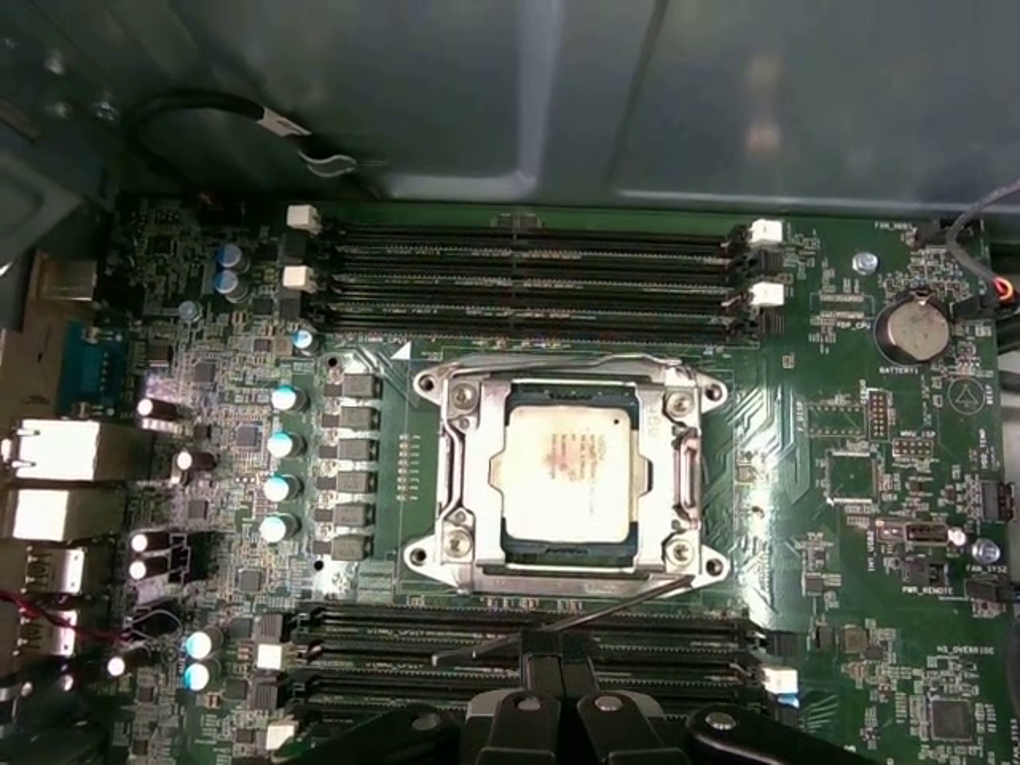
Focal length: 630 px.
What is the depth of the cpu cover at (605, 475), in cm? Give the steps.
True span ≈ 8.3 cm
Edges: (439, 475), (702, 475)
Apparent span = 702 - 439 = 263 px
Depth = focal length · true span / apparent span = 630 · 8.3 / 263 = 19.9 cm
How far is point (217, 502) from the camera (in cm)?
20.5
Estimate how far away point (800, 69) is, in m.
0.144
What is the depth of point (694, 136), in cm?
17.3
